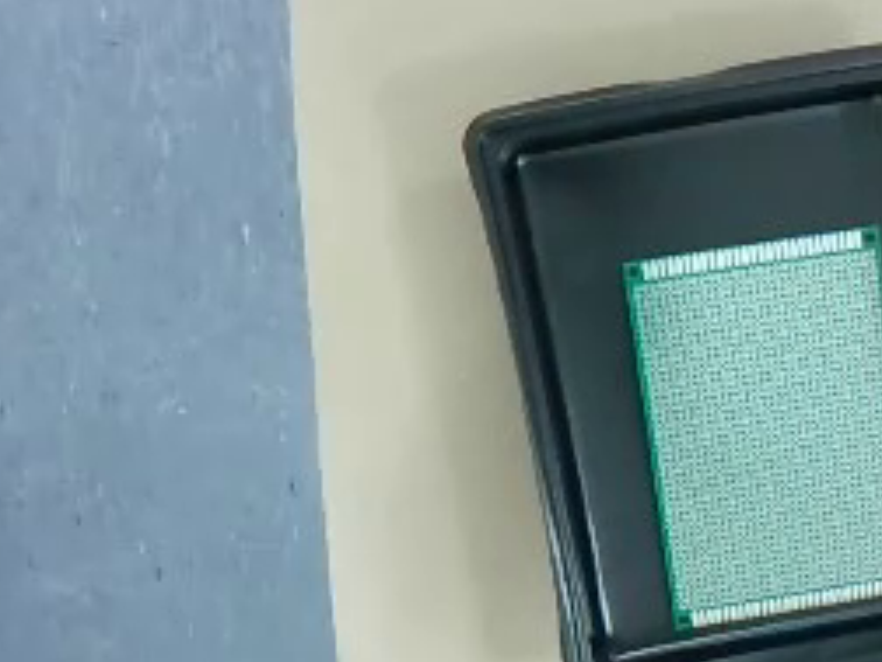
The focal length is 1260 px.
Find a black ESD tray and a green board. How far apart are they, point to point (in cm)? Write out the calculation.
Black ESD tray: pixel (803, 145), depth ≈ 35.9 cm
Green board: pixel (764, 345), depth ≈ 37.9 cm
Gap across the image ≈ 5.9 cm
Depth gap = 37.9 - 35.9 = 2.0 cm
Straight-line distance = sqrt(gap across the image^2 + depth gap^2) = sqrt(5.9^2 + 2.0^2) = 6.2 cm
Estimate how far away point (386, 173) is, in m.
0.37
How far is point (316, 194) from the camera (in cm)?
37.1
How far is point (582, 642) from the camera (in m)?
0.37
